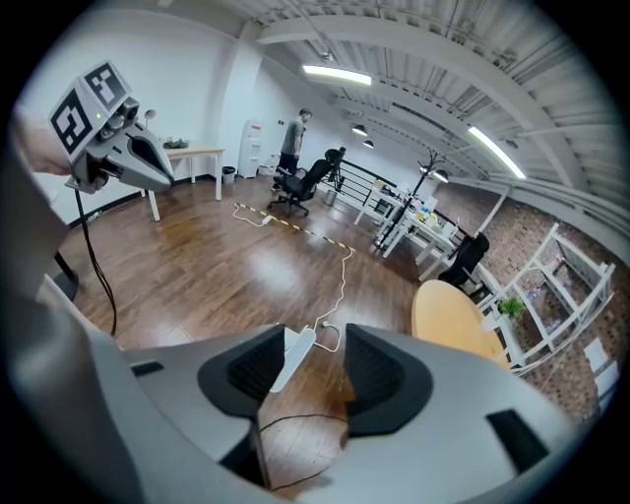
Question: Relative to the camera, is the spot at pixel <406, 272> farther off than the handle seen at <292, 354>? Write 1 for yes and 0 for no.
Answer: 1

